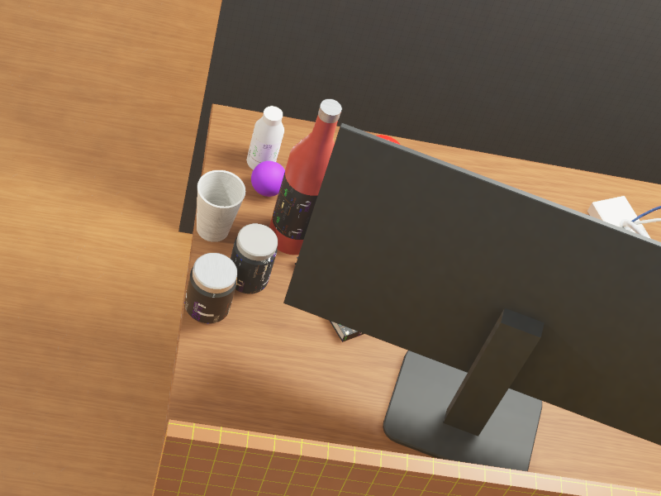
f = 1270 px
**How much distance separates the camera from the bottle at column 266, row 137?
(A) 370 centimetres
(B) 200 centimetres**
(B)

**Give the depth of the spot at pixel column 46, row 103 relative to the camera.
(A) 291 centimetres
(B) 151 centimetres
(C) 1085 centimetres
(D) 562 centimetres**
(A)

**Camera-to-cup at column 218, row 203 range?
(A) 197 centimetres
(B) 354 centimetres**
(A)

